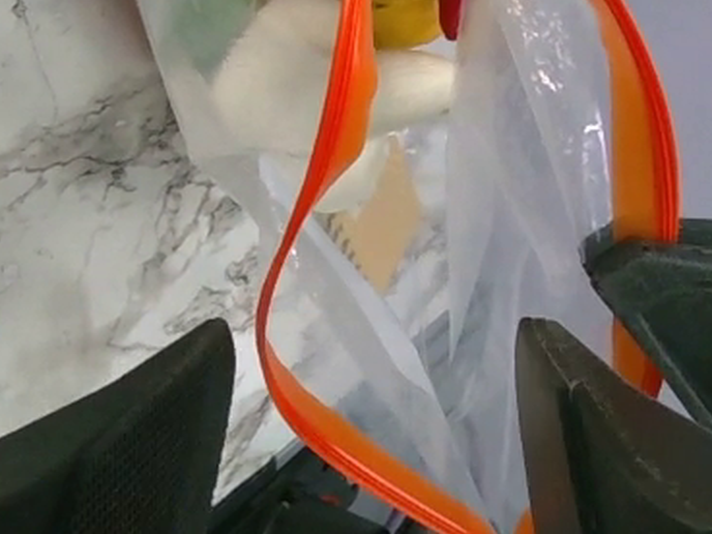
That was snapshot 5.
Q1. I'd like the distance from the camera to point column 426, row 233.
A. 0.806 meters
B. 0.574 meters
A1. B

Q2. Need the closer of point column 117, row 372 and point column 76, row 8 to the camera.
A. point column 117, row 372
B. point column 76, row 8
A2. B

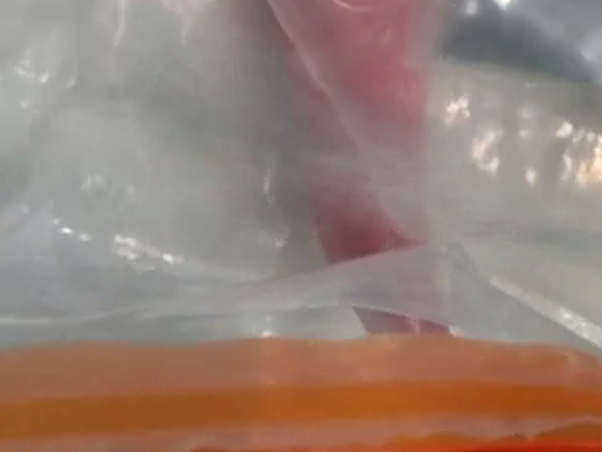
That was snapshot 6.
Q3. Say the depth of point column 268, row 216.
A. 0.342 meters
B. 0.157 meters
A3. B

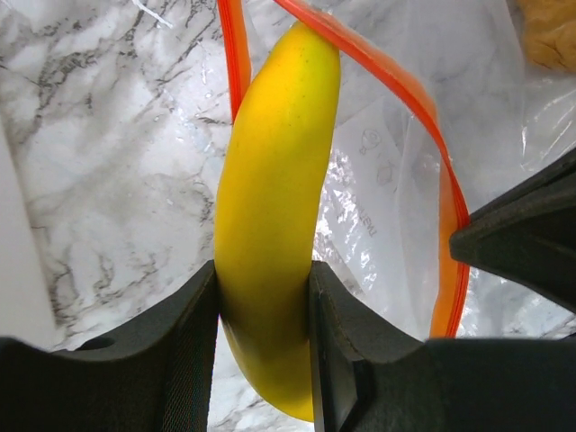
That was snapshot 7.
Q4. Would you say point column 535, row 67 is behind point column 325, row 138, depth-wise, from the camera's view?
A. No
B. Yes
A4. B

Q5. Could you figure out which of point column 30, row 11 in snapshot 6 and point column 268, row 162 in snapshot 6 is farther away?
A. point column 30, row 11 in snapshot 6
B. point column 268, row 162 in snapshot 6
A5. B

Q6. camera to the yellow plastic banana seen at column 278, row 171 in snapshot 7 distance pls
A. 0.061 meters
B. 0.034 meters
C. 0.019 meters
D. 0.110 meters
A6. D

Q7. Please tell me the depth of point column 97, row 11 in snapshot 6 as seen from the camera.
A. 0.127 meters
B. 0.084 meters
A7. A

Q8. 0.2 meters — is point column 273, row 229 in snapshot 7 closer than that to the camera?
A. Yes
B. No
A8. A

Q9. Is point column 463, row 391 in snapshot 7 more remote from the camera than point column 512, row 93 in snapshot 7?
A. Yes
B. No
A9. B

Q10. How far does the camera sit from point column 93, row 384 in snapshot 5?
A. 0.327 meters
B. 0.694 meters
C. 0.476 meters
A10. A

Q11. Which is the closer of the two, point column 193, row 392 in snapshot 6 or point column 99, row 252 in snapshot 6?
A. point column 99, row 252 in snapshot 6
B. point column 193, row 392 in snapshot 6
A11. B

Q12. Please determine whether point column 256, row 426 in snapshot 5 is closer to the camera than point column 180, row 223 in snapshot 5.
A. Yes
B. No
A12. B

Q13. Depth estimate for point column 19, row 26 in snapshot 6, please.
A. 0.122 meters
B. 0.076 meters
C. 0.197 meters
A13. A

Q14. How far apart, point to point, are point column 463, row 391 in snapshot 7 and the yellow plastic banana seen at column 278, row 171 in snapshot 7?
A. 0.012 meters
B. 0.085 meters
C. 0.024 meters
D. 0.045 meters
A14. B

